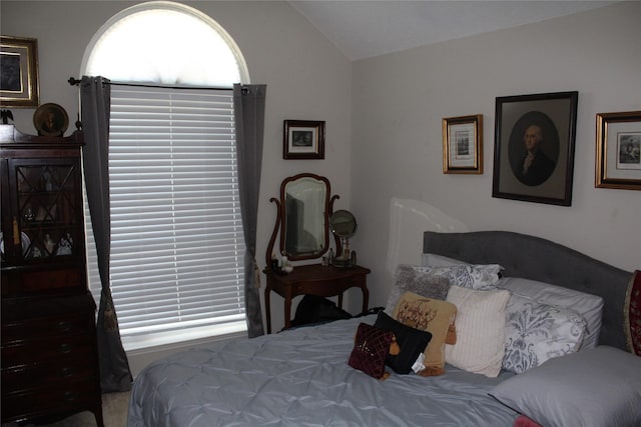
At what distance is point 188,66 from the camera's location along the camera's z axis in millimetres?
3879

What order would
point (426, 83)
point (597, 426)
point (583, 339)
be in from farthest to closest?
point (426, 83), point (583, 339), point (597, 426)

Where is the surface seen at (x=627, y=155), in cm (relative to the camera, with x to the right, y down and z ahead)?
(145, -27, 245)

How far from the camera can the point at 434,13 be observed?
3.24 m

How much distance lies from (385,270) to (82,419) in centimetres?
236

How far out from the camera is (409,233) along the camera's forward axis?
3887 mm

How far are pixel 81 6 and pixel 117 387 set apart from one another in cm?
258

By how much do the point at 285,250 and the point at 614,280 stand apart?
8.08 feet

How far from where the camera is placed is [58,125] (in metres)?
3.18

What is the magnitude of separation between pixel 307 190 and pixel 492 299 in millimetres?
2078

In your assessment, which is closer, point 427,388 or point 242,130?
point 427,388

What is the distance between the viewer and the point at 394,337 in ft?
8.48

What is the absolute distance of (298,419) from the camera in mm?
2115

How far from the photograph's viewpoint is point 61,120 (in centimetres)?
318

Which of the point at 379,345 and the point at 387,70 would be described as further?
the point at 387,70

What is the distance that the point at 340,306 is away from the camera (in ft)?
14.6

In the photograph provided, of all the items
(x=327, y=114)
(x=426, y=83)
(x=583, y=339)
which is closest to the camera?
(x=583, y=339)

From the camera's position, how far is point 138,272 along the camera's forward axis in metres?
3.79

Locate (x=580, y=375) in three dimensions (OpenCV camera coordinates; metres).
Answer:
(1.00, 0.62, 1.99)

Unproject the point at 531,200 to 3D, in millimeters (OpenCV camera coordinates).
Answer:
(1190, -73, 2924)

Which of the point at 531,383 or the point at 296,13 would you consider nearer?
the point at 531,383

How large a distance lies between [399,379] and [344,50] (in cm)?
284

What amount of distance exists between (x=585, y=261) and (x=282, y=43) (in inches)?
107
